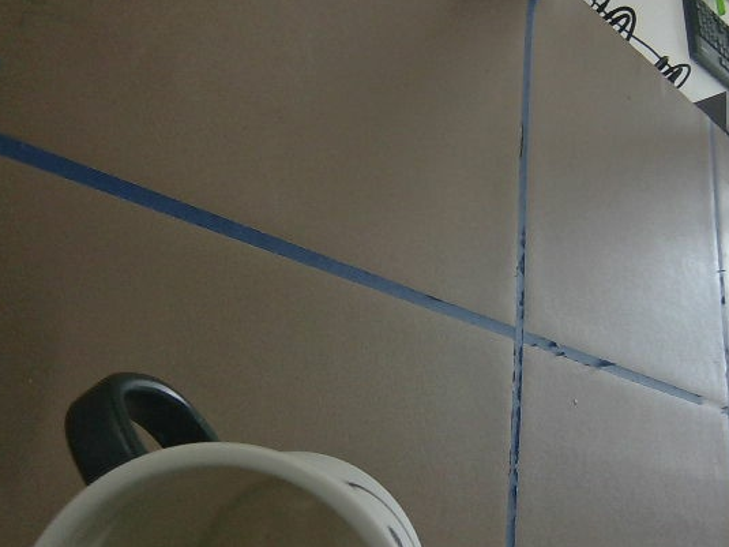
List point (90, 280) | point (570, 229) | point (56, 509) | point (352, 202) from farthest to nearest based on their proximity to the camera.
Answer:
1. point (570, 229)
2. point (352, 202)
3. point (90, 280)
4. point (56, 509)

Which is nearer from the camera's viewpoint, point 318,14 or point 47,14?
point 47,14

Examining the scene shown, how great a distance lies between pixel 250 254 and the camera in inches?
14.81

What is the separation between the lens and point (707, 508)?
0.764 metres

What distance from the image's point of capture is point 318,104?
0.432m

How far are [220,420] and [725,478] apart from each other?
75.0 centimetres

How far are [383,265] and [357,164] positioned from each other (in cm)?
7.4

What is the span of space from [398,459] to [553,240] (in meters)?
0.291

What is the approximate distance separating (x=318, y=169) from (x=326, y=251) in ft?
0.182

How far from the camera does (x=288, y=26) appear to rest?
1.392 ft

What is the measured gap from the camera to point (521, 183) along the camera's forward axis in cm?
59.0

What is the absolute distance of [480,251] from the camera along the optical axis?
0.532 meters

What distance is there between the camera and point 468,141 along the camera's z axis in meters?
0.543

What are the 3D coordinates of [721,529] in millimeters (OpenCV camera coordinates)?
(447, 321, 782)

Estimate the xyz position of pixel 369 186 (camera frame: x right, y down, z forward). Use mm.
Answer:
(4, -62, 454)

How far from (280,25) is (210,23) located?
54mm

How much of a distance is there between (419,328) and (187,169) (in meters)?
0.203

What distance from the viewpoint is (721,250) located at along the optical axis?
3.076 feet

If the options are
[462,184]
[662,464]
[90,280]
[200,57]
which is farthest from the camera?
[662,464]

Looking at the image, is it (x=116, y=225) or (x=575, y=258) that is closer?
(x=116, y=225)

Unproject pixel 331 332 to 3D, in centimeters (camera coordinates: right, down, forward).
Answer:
(-2.1, 3.8, 41.0)

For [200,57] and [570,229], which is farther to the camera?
[570,229]

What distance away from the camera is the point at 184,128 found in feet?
1.179
